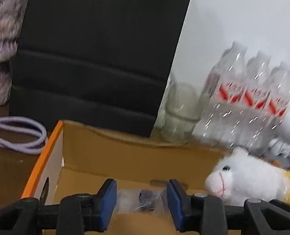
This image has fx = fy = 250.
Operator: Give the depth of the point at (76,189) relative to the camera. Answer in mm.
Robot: 291 mm
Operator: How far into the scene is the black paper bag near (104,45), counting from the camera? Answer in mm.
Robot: 369 mm
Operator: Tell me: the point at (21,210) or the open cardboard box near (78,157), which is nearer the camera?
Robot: The point at (21,210)
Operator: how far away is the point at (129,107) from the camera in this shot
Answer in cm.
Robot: 40.7 cm
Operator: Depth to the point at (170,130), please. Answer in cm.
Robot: 49.5 cm
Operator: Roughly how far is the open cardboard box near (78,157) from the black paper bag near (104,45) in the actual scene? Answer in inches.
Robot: 6.9 in
